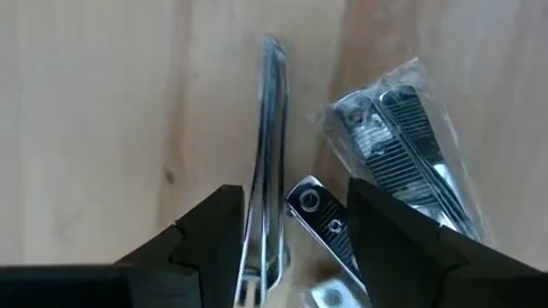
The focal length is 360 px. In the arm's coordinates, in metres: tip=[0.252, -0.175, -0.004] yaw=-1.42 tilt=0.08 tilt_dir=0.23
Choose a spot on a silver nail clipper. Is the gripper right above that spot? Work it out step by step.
Silver nail clipper: pixel (268, 165)
Spot straight below the gripper: (293, 190)
Offset right in the picture: about -0.008 m
Offset up in the picture: about 0.007 m
Picture right, in the arm's axes = (cos(yaw), sin(yaw)) = (cos(-1.42), sin(-1.42)) = (0.150, -0.989)
Picture up, in the arm's axes = (-sin(yaw), cos(yaw)) = (0.989, 0.150)
Move = offset right * picture right + offset up * picture up = -0.008 * (0.150, -0.989) + 0.007 * (0.989, 0.150) = (0.006, 0.009) m
New position = tip + move = (0.252, -0.175) + (0.006, 0.009) = (0.258, -0.166) m
Distance to move = sqrt(0.006^2 + 0.009^2) = 0.011 m
Lined up (within 0.02 m)? 0.011 < 0.02, so yes
